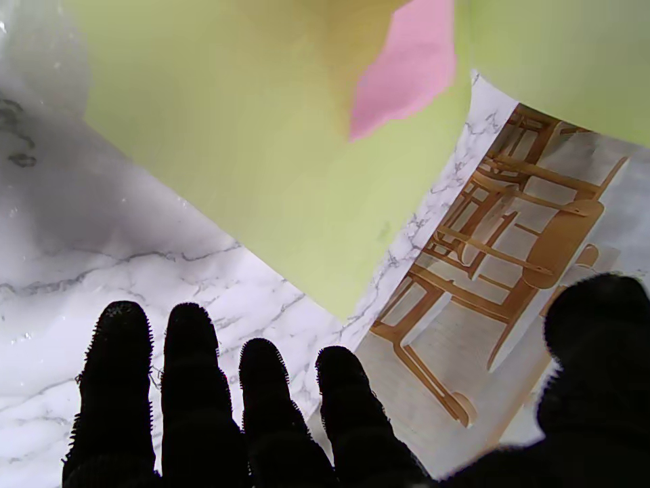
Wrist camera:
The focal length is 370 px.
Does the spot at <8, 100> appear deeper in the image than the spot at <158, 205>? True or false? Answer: false
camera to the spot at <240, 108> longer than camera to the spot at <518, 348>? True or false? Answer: false
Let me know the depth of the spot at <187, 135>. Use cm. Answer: About 16.6 cm from the camera.
